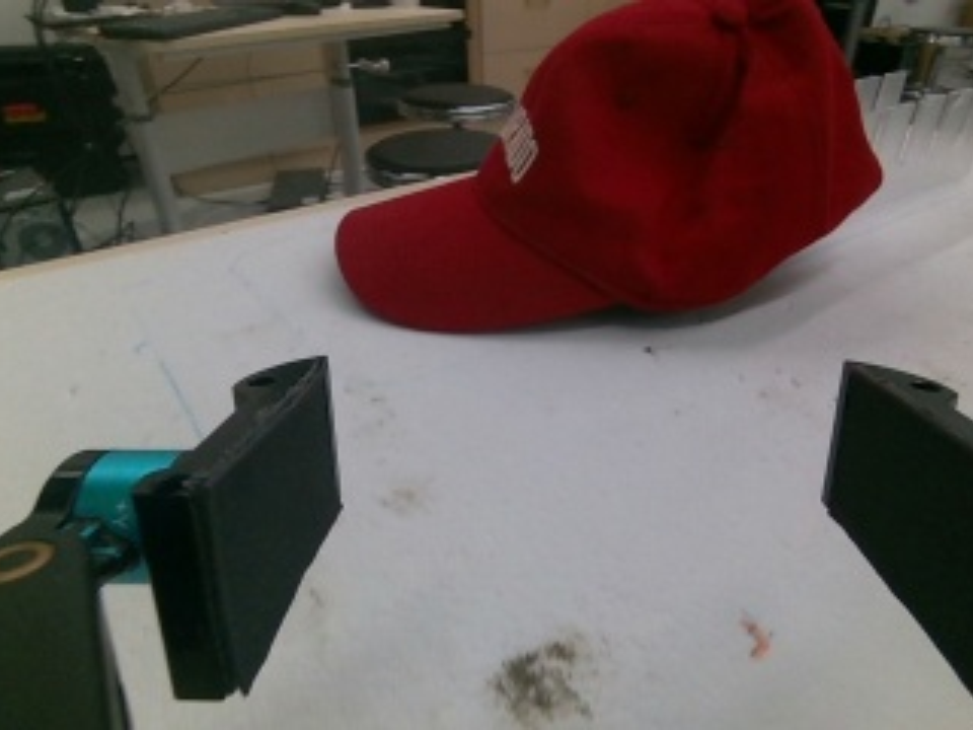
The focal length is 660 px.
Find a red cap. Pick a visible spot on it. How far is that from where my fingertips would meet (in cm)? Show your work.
Where the fingertips would meet: at (573, 408), depth ≈ 11.4 cm
Red cap: at (649, 168), depth ≈ 29.8 cm
Forward = object depth − fingertip depth = 29.8 − 11.4 = 18.4 cm
Right of the fingertips ≈ 5.0 cm
Down from the fingertips ≈ -9.6 cm
Total distance = √(forward² + right² + down²) = √(18.4² + 5.0² + (-9.6)²) = 21.3 cm
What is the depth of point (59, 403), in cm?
25.3
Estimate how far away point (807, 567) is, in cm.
18.6
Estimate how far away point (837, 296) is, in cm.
32.6
